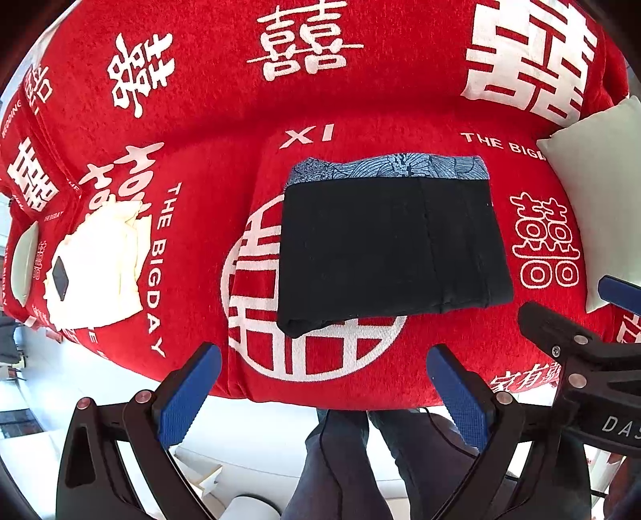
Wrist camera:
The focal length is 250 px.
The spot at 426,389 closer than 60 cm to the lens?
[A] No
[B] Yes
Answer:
B
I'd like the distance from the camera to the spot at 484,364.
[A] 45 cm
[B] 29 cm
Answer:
B
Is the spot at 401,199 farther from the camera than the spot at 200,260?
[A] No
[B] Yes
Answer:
A
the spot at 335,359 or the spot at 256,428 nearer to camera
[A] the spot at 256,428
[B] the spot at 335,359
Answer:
B
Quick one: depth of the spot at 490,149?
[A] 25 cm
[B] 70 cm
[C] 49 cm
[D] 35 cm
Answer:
D
